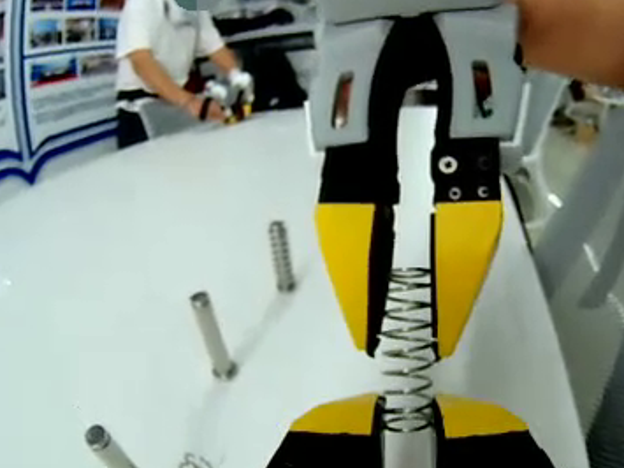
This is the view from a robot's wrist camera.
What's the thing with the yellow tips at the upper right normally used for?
It's used to grip and hold objects.
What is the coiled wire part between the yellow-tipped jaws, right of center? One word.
Spring
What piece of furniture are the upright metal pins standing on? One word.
Table
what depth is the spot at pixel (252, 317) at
280 millimeters
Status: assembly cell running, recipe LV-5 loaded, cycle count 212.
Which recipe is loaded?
Recipe LV-5
